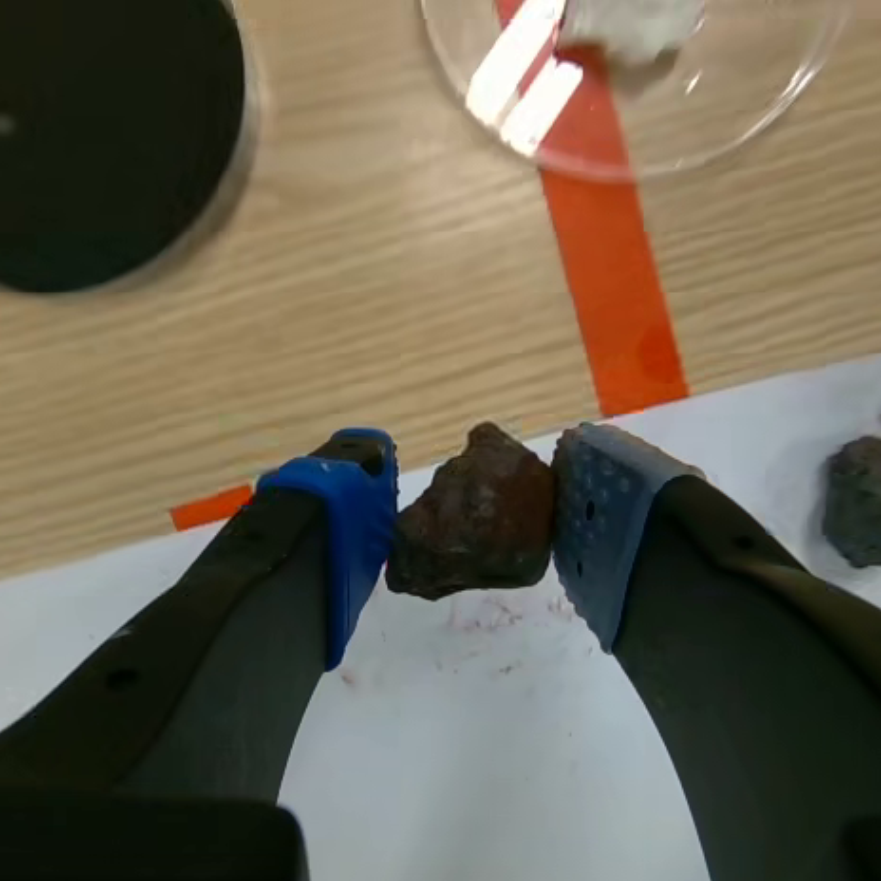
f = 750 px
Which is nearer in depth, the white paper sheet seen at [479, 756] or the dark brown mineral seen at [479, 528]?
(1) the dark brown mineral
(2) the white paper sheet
(1)
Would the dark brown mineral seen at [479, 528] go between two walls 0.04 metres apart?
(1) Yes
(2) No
(1)
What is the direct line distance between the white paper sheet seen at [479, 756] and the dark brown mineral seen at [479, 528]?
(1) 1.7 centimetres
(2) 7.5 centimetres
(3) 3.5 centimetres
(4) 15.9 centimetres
(2)
